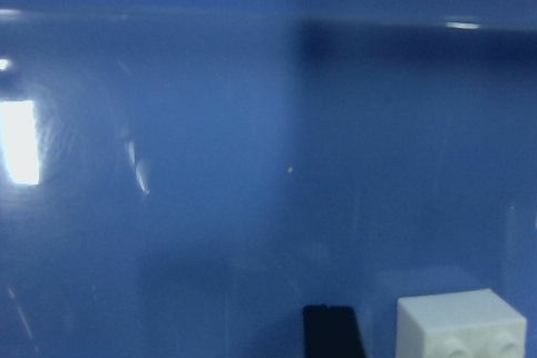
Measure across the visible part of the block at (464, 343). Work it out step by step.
True size ≈ 3.7 cm
Edges: (397, 348), (524, 339)
Size in the image = √((524 − 397)² + (348 − 339)²) = 127 px
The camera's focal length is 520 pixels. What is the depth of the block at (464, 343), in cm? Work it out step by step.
Depth = focal length × true size / size in the image = 520 × 3.7 / 127 = 15.1 cm
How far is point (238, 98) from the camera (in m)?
0.140
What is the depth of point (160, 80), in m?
0.135
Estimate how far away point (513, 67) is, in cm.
15.4
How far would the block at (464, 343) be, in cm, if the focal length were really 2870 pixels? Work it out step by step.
Depth = focal length × true size / size in the image = 2870 × 3.7 / 127 = 83.6 cm
